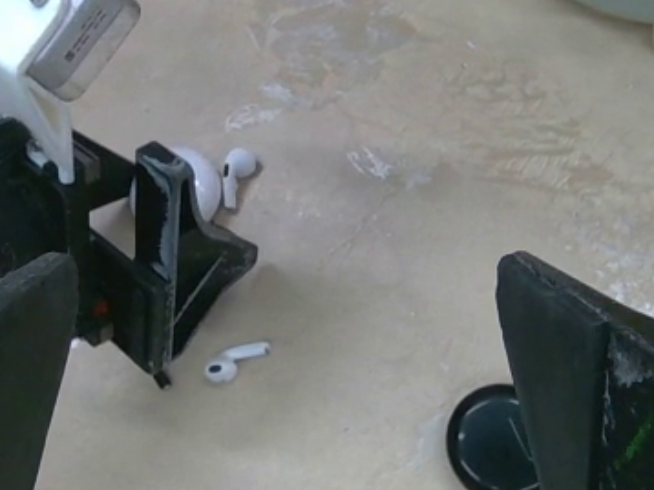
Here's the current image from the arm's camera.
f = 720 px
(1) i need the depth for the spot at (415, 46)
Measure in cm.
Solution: 38.5 cm
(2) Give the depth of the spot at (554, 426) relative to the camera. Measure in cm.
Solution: 12.2 cm
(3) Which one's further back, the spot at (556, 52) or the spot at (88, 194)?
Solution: the spot at (556, 52)
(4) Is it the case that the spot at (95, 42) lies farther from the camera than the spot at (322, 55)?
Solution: no
